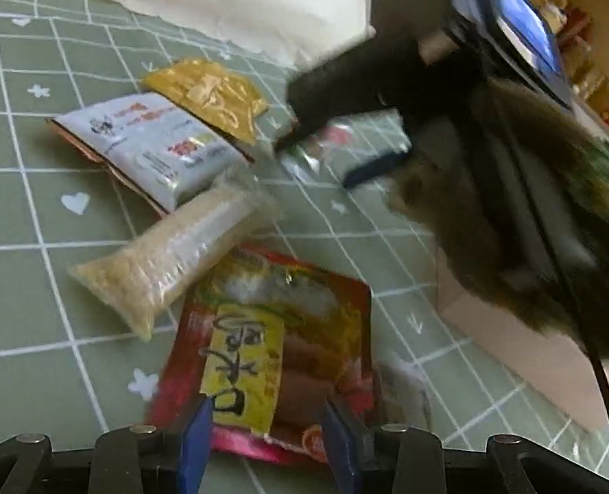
Tell me how far into the scene pixel [119, 106] sits, measured from the camera. In m, please. Answer in JSON.

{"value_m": 0.274}

Could you estimate how far pixel [220, 81] is from the camera (m)? Answer in JSON.

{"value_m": 0.354}

i need the depth for pixel [145, 103]
In m, please. Answer in JSON.

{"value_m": 0.291}

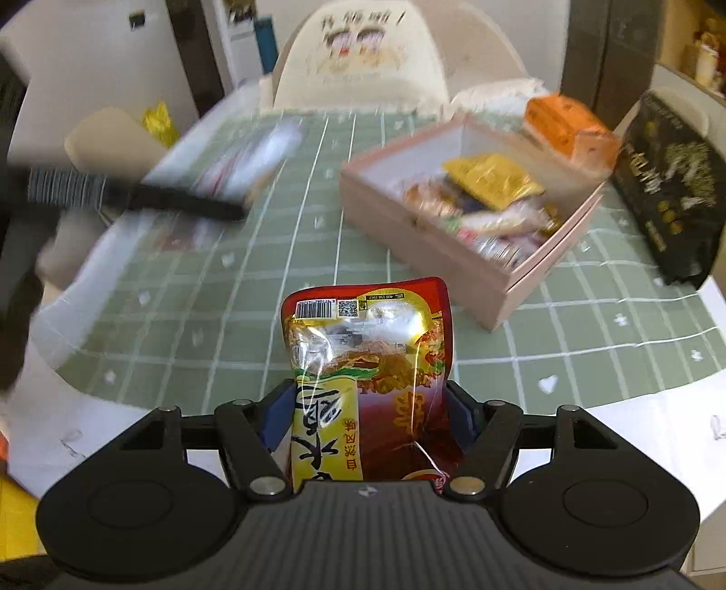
Tell me how far into the scene pixel [224, 54] sits, measured from the camera. In m, please. Answer in JSON.

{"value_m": 2.846}

Could you estimate how far pixel [207, 76] is from the camera (m)? Answer in JSON.

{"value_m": 2.726}

i need the depth for pixel [388, 346]
In m, please. Answer in JSON.

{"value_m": 0.131}

